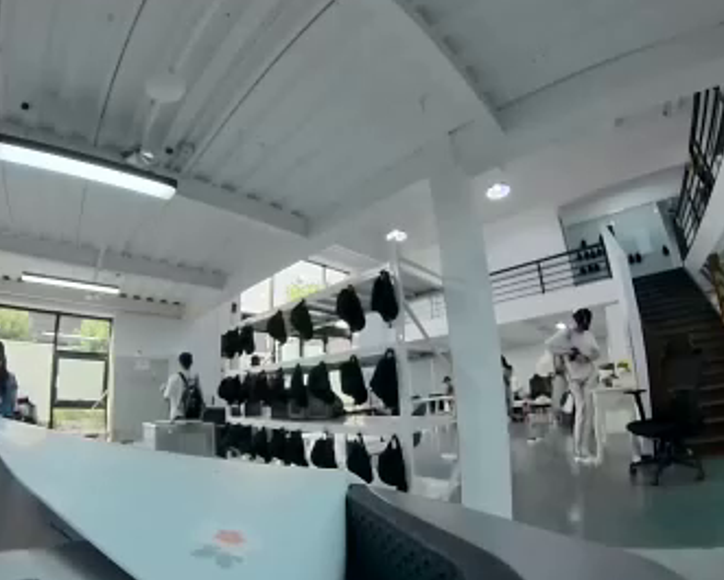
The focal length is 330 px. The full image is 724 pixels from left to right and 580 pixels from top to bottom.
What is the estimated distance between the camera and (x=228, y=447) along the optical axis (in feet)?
8.176

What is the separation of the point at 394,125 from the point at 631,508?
9.605 feet

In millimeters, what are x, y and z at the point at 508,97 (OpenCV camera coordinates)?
(906, -1213, 1853)

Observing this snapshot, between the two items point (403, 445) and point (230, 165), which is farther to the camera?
point (230, 165)

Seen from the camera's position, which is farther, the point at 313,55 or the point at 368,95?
the point at 368,95

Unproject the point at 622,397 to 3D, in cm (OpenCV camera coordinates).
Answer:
(247.9, 96.1, 257.9)

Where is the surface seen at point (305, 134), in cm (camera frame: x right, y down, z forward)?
(-37.7, -105.1, 213.6)

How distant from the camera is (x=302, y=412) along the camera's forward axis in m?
2.244

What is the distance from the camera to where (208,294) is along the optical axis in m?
4.642

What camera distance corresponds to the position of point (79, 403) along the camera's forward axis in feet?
12.992

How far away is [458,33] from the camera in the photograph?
146.0 centimetres

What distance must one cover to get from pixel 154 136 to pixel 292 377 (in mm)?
1866

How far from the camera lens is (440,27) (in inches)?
56.32

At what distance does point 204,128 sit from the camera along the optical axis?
1949 millimetres

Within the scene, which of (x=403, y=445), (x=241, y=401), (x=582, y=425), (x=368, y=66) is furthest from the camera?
(x=582, y=425)

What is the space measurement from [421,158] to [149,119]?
5.700 ft

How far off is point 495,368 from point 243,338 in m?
1.906

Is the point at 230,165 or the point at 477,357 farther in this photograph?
the point at 230,165

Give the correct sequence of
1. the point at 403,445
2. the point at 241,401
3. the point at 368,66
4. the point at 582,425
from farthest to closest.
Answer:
the point at 582,425, the point at 241,401, the point at 368,66, the point at 403,445

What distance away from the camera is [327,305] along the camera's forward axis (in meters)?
2.388

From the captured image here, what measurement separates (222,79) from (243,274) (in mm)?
2685

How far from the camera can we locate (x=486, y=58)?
5.232ft

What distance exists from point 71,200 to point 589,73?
3.991 metres
